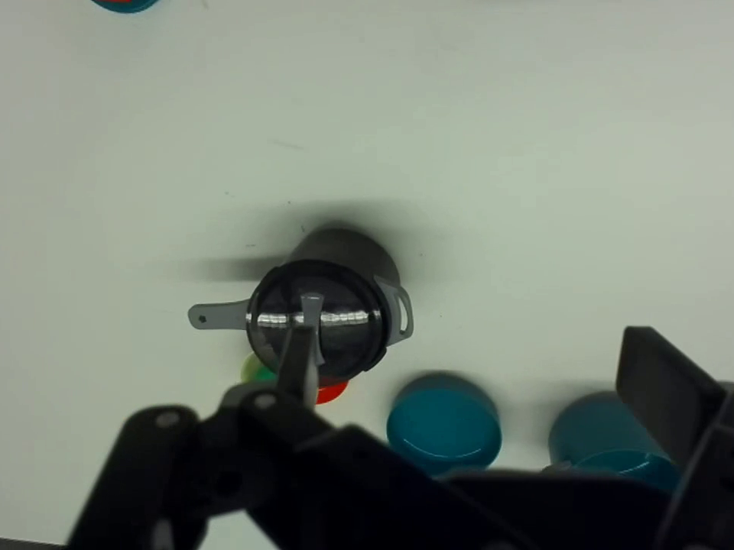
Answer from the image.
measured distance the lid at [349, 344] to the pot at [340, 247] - 8.1 centimetres
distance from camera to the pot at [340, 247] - 46.8 centimetres
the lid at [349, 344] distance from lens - 45.9 centimetres
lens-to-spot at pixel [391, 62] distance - 44.9 centimetres
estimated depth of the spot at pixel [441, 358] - 56.0 centimetres
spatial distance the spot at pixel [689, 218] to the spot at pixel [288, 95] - 34.6 centimetres
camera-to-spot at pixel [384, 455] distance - 9.2 centimetres
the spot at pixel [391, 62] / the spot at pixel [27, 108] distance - 33.9 centimetres
